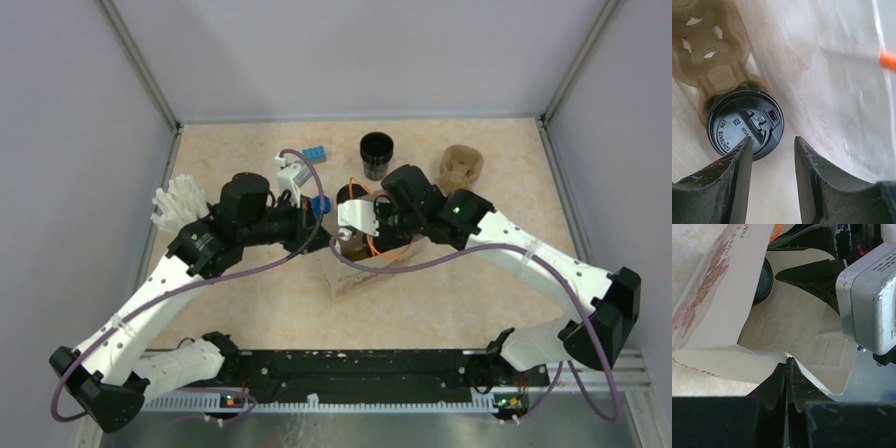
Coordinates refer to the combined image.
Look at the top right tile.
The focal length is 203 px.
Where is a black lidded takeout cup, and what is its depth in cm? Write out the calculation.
Pixel: (744, 123)
Opposite edges: (709, 117), (782, 130)
Apparent size = sqrt((782 - 709)^2 + (130 - 117)^2) = 74 px
True size ≈ 8.9 cm
Distance = focal length * true size / apparent size = 203 * 8.9 / 74 = 24.4 cm
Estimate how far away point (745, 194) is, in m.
0.112
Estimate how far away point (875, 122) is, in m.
0.119
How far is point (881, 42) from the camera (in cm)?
9.1
